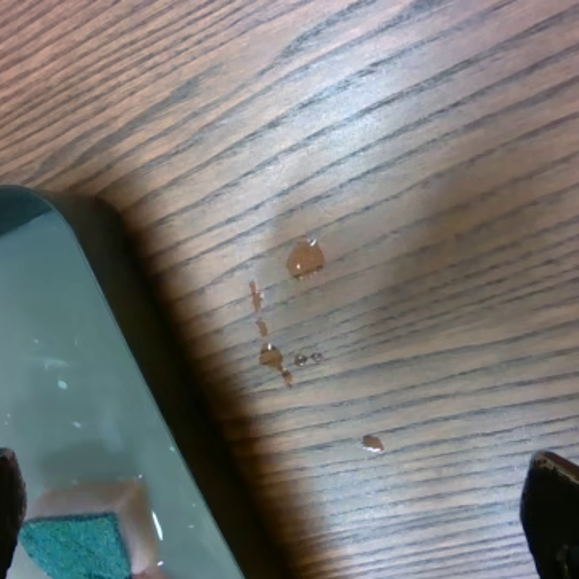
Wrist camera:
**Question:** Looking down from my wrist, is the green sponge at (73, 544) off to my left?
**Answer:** yes

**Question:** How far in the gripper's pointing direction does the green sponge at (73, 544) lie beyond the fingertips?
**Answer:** Approx. 8.2 cm.

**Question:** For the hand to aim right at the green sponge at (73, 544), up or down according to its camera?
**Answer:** Down, as the camera sees it.

